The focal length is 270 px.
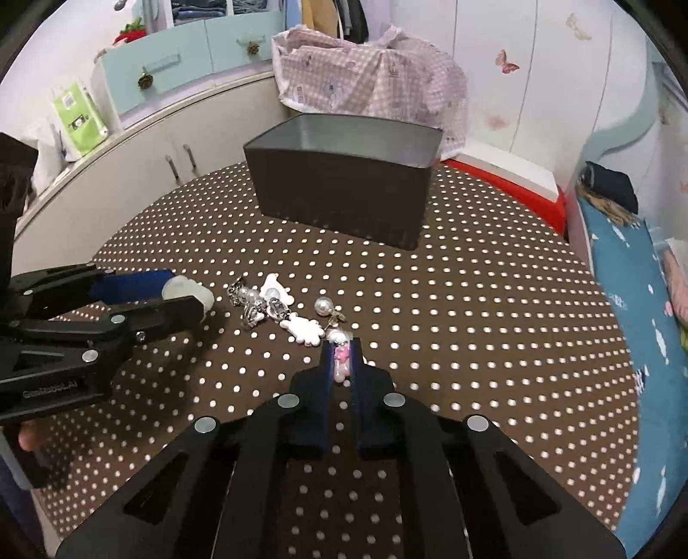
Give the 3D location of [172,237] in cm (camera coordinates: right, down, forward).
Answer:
(-16.5, -4.9, 22.6)

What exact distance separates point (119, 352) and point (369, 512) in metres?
0.13

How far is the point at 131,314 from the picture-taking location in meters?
0.09

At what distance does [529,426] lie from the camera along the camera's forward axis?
0.11m

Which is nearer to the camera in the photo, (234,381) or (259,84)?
(234,381)

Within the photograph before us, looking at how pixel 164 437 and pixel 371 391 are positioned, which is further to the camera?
pixel 164 437

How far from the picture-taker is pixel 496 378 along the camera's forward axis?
0.13 metres

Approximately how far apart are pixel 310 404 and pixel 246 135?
1.00 m

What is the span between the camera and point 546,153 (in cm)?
94.3

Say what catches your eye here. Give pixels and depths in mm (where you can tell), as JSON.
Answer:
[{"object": "pink-and-white charm", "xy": [342, 361]}, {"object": "loose trinkets", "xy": [275, 308], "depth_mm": 158}, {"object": "dark bin", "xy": [344, 194], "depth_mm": 178}]

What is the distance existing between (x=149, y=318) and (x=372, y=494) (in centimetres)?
13.4

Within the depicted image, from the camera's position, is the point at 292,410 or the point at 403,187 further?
the point at 403,187

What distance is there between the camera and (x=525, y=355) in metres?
0.13

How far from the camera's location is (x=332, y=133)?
0.18m

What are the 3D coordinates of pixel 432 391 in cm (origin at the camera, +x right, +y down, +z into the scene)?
(5.1, 5.6, 12.8)

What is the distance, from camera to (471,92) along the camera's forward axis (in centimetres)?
97.5

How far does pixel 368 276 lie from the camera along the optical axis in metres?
0.18

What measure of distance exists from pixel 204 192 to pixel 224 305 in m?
0.18
